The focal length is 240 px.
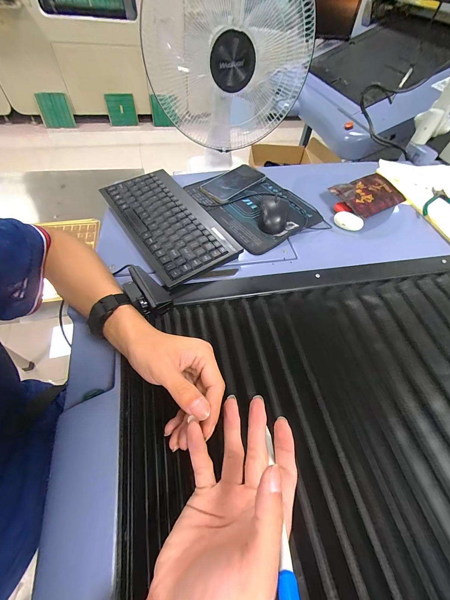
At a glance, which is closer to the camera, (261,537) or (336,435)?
(261,537)

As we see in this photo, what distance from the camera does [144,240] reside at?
1.367 ft

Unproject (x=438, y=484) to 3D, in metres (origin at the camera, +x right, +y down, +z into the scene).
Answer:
(0.251, 0.217, 0.284)

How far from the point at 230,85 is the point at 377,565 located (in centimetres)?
99.0

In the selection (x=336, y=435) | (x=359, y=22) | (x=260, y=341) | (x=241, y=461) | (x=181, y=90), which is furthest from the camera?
(x=359, y=22)

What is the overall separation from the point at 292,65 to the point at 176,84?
37.0cm

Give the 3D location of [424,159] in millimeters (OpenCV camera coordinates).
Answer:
(561, -397, 683)

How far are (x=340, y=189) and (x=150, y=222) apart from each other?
45.2 cm

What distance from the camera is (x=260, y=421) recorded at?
231 mm

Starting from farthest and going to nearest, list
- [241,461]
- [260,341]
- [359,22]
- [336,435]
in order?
[359,22]
[260,341]
[336,435]
[241,461]

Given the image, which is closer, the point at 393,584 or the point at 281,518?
the point at 281,518

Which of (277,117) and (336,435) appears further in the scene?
(277,117)

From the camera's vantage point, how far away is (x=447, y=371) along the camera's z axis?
35.7 centimetres

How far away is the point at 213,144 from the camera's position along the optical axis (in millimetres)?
905

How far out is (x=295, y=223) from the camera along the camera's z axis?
1.611ft

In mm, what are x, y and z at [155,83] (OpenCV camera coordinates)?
(-212, -658, 737)

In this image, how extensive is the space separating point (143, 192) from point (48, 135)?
245.1cm

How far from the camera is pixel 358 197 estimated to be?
561 mm

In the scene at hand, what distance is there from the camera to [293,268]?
1.434 feet

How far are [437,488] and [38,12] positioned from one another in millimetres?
3051

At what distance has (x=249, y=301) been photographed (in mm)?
392

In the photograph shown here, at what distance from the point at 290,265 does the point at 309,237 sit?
0.295 ft

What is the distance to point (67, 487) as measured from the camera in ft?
0.868
